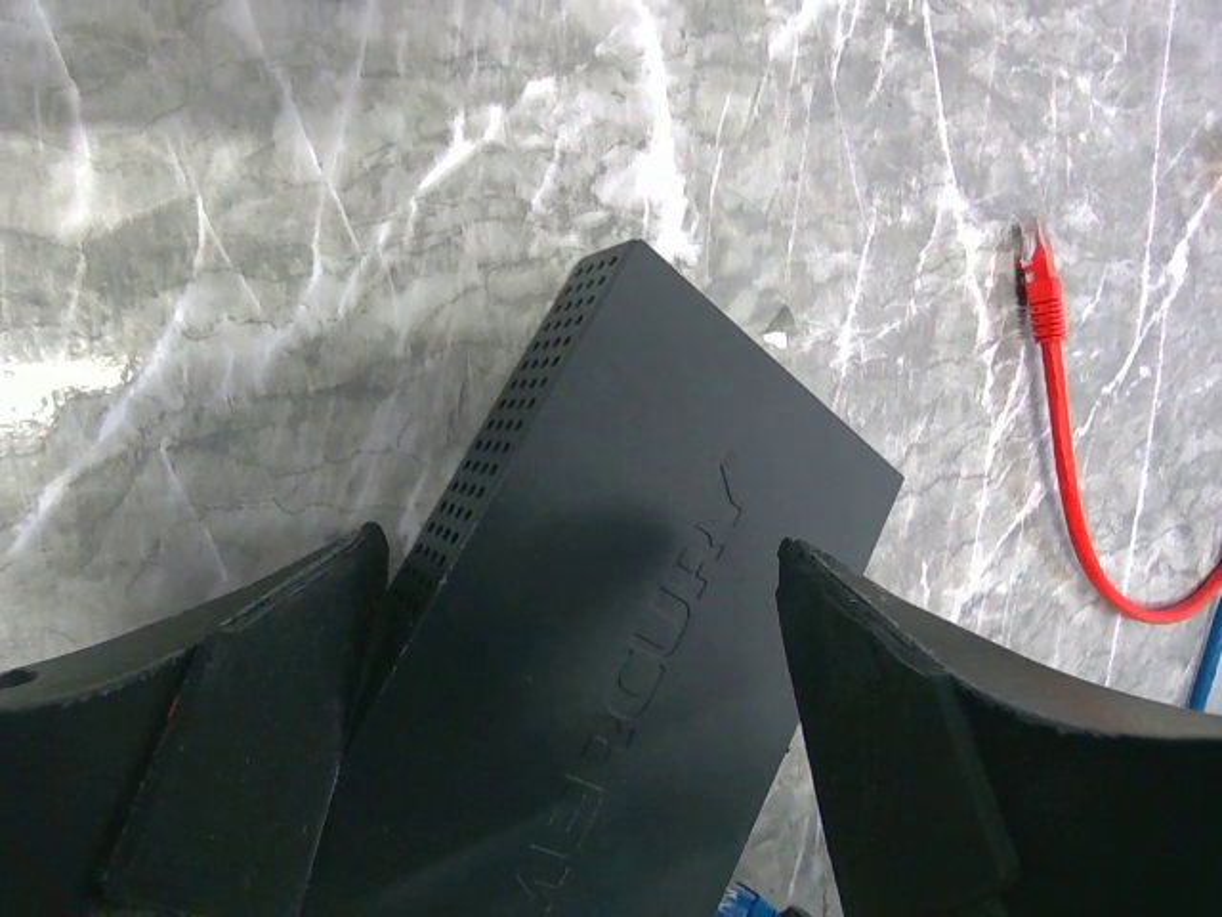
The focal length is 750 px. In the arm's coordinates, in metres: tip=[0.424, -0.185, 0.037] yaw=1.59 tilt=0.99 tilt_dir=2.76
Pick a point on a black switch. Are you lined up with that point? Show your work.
Black switch: pixel (631, 633)
Going straight down, the gripper lands at: (578, 552)
Offset right in the picture ≈ 0.011 m
Offset up in the picture ≈ -0.017 m
Picture right, in the arm's axes = (cos(yaw), sin(yaw)) = (cos(1.59), sin(1.59)) = (-0.019, 1.000)
Picture up, in the arm's axes = (-sin(yaw), cos(yaw)) = (-1.000, -0.019)
Move = offset right · picture right + offset up · picture up = 0.011 · (-0.019, 1.000) + (-0.017) · (-1.000, -0.019) = (0.017, 0.011) m
New position = tip + move = (0.424, -0.185) + (0.017, 0.011) = (0.441, -0.174) m
Distance to move = √(0.017² + 0.011²) = 0.02025 m
Lined up (within 0.02 m)? 0.02025 ≥ 0.02, so no
